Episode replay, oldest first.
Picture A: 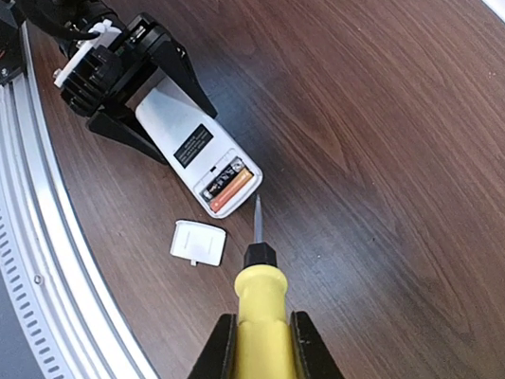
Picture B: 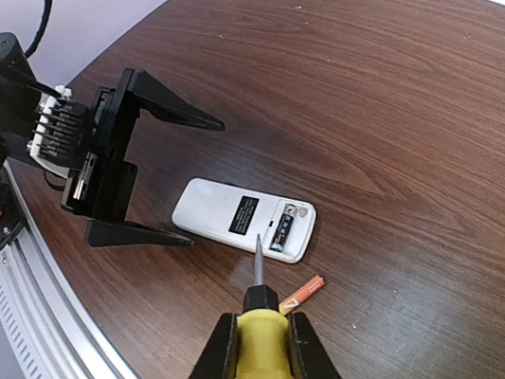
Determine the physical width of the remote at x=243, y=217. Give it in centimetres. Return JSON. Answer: {"result_cm": 5.3}
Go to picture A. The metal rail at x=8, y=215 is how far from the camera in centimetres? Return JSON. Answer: {"result_cm": 30.1}
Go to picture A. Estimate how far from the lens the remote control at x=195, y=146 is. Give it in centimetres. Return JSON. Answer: {"result_cm": 25.8}
